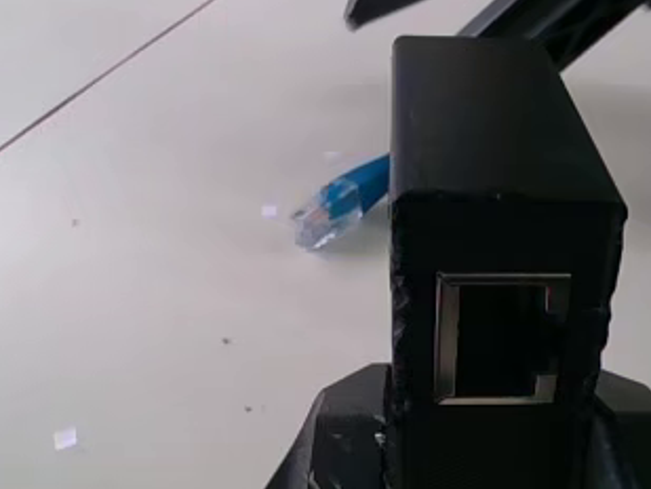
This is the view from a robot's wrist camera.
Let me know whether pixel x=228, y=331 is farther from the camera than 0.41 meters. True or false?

false

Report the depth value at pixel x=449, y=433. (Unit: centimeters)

8.1 centimeters

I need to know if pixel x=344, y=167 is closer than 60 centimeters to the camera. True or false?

true

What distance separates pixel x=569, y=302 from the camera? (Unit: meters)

0.077 meters

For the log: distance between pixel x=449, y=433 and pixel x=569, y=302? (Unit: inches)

0.7 inches

